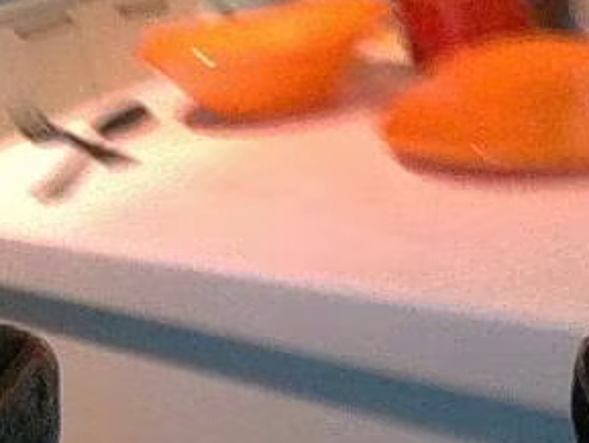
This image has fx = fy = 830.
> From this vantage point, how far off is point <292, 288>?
0.322 meters.
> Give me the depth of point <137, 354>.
0.431 meters.
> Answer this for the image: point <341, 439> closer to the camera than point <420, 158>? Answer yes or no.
Yes.
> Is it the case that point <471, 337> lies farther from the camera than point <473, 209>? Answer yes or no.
No.
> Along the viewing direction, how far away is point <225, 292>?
0.349 meters.
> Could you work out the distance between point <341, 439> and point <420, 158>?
0.158 meters.
